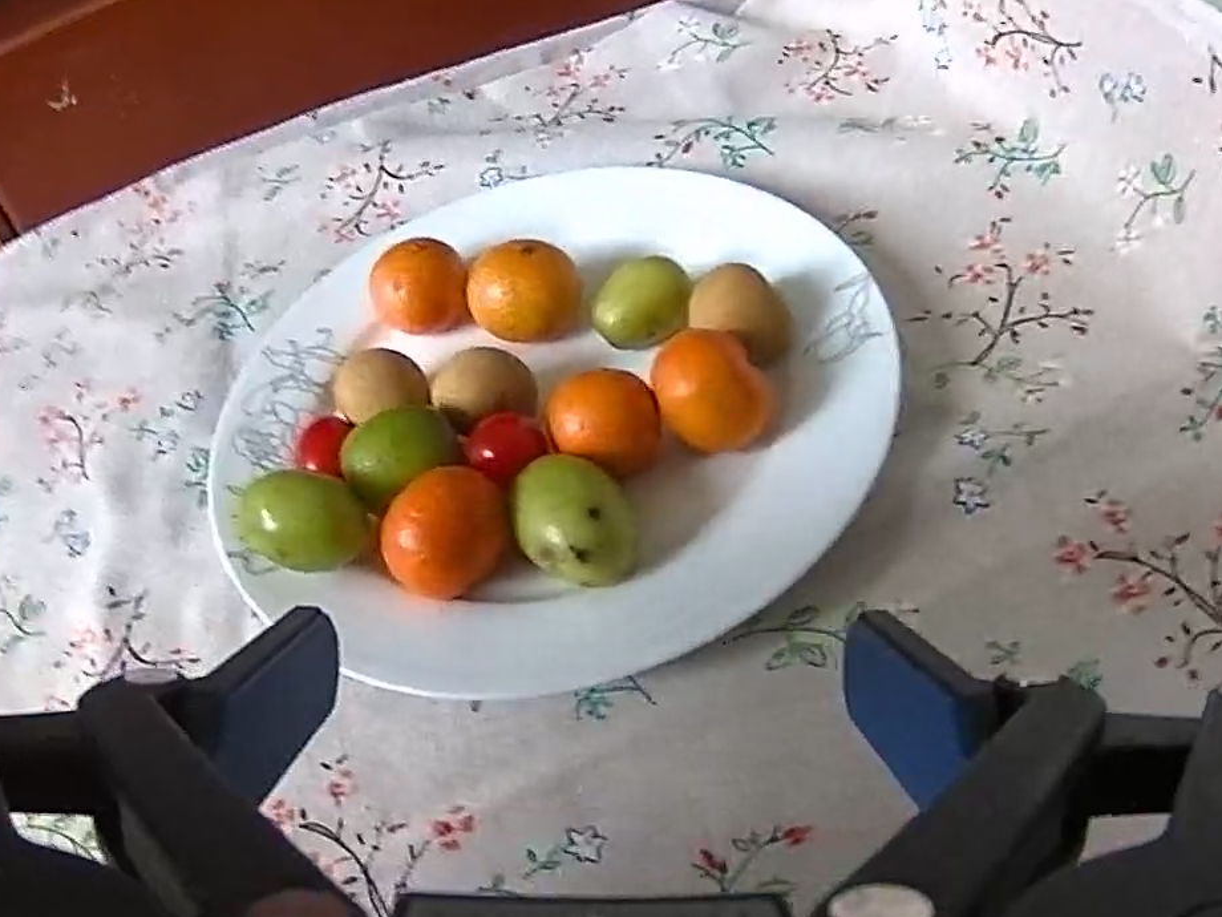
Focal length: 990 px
width across the white plate ... 20cm
the green fruit @ (x=575, y=528) grasp width ... 3cm
depth to the white plate ... 24cm
the green fruit @ (x=575, y=528) distance to camera ... 23cm
